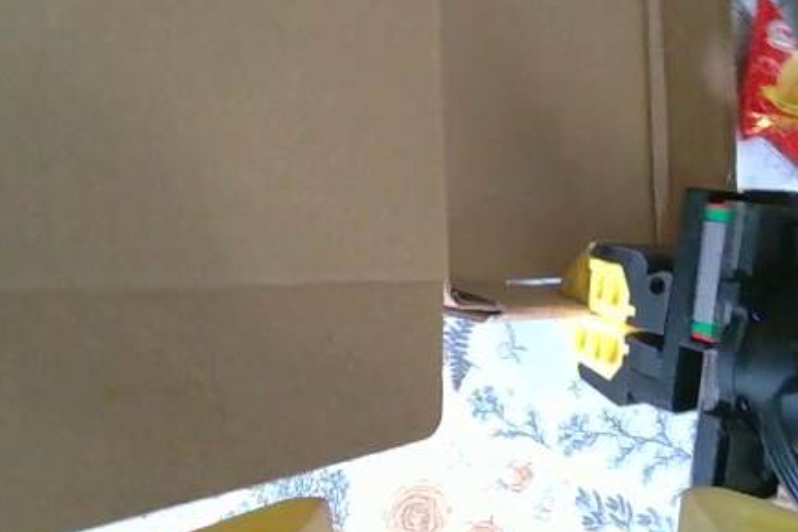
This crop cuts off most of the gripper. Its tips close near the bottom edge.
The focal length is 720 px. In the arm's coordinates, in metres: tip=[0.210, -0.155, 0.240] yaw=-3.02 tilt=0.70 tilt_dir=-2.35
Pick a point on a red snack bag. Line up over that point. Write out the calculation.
Red snack bag: pixel (791, 89)
Going straight down, the gripper lands at: (191, 336)
Error right in the picture ≈ 0.338 m
Error up in the picture ≈ 0.124 m
Picture right, in the arm's axes = (cos(yaw), sin(yaw)) = (cos(-3.02), sin(-3.02)) = (-0.993, -0.121)
Picture up, in the arm's axes = (-sin(yaw), cos(yaw)) = (0.121, -0.993)
Move = error right × picture right + error up × picture up = 0.338 × (-0.993, -0.121) + 0.124 × (0.121, -0.993) = (-0.321, -0.164) m
New position = tip + move = (0.210, -0.155) + (-0.321, -0.164) = (-0.111, -0.319) m
Distance to move = √((-0.321)² + (-0.164)²) = 0.360 m
Lined up before the move (within 0.02 m)? 0.360 ≥ 0.02, so no
